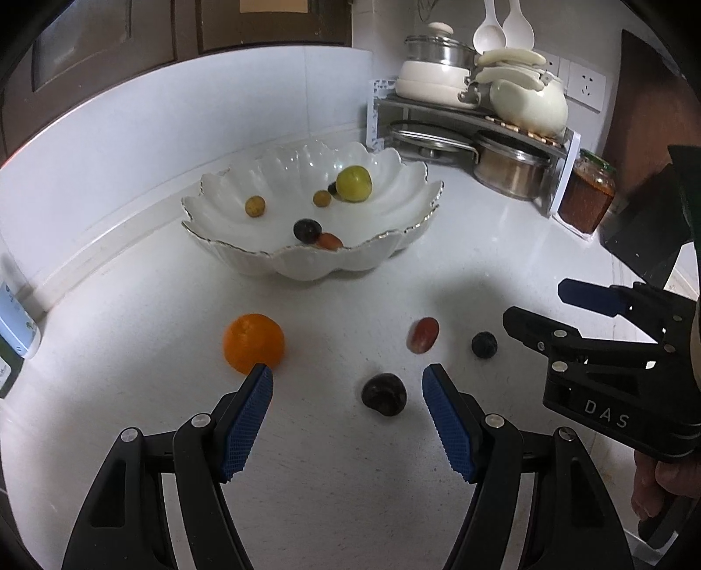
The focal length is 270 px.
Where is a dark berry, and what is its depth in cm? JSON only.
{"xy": [383, 394], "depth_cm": 15.7}
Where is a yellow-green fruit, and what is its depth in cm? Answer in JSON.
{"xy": [354, 185], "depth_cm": 31.6}
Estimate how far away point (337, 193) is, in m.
0.355
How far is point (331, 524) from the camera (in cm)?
11.7
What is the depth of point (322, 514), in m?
0.121
